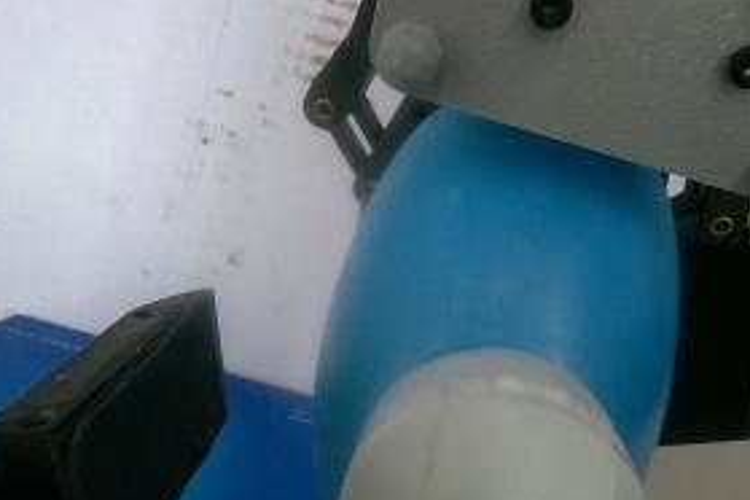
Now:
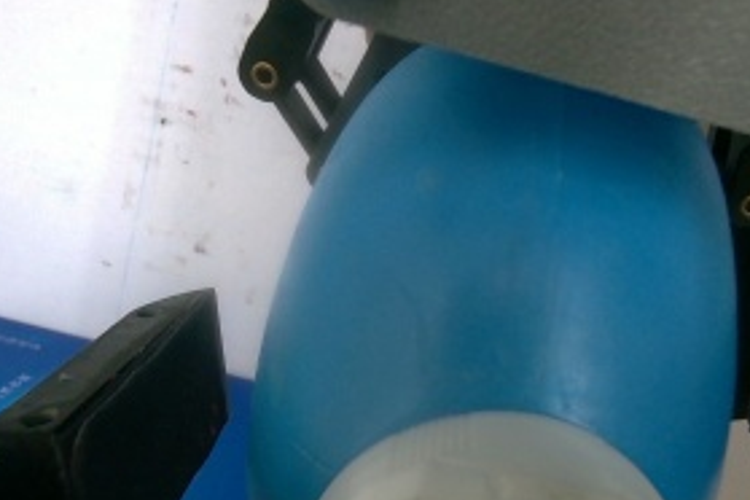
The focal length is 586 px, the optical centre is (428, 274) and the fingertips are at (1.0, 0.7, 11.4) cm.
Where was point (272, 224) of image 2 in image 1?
[302, 239]
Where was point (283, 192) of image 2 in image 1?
[313, 209]
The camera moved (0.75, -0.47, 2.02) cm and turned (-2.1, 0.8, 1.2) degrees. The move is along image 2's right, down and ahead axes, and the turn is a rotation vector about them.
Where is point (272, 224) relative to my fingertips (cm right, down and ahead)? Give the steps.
In image 1: (302, 239)
Lens distortion: small
With the camera's turn undone = (302, 239) rotated by (2.1, -0.8, -1.2) degrees = (292, 220)
Disparity in x = 292 - 272 = 20 px
Pixels from centre = 292 - 428 = -136 px
Depth = (focal length · move right - pixels from centre · move ahead) / disparity = (586 · 0.75 - (-136) · 2.02) / 20 = (439.5 - (-274.72)) / 20 = 714.22 / 20 = 35.7 cm
Right of the camera = (x - centre x) · depth / focal length = (272 - 428) · 35.7 / 586 = -9.5 cm
Down from the camera = (y - centre y) · depth / focal length = (224 - 274) · 35.7 / 586 = -3.0 cm
From the fingertips = (right, down, depth) - fingertips = (-9.5, -3.0, 35.7) - (1.0, 0.7, 11.4) = (-10.5, -3.7, 24.3) cm
Between the fingers? no
